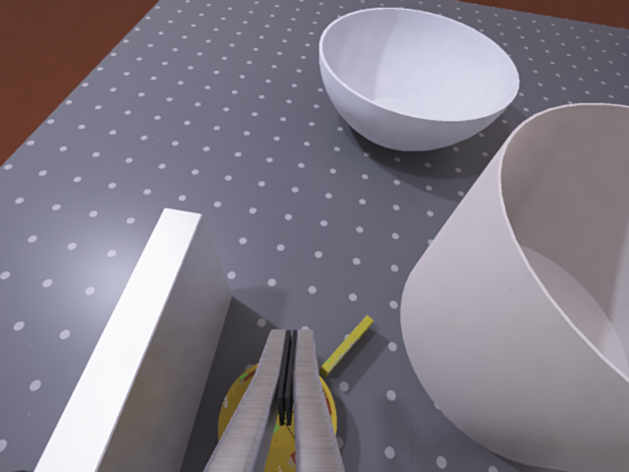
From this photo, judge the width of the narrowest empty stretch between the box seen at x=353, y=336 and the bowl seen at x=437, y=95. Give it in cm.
19.7 centimetres

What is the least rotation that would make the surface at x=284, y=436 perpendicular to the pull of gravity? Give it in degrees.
0°

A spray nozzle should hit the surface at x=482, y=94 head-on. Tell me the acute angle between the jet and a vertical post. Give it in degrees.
59°

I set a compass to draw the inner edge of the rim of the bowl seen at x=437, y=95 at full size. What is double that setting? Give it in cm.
23.5 centimetres

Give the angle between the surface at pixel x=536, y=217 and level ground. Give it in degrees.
89°

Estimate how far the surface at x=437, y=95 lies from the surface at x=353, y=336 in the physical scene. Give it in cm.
39.2 centimetres

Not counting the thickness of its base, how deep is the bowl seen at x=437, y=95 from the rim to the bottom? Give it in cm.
9.6 centimetres

